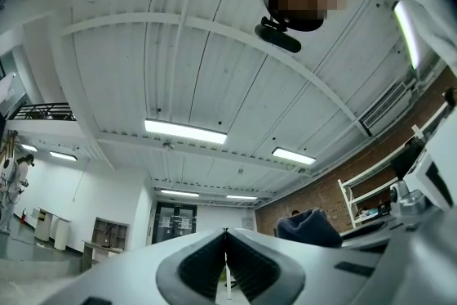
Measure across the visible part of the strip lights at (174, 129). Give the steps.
True span ≈ 118.3 cm
Edges: (144, 124), (226, 139)
Span in the image = √((226 - 144)² + (139 - 124)²) = 83 px
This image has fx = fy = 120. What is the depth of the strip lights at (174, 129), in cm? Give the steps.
Distance from the camera = focal length × true span / span in the image = 120 × 118.3 / 83 = 171.0 cm
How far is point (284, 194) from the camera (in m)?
4.342
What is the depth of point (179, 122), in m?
1.975
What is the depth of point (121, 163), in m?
2.908
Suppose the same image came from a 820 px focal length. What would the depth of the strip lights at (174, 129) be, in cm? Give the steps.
Distance from the camera = focal length × true span / span in the image = 820 × 118.3 / 83 = 1168.7 cm
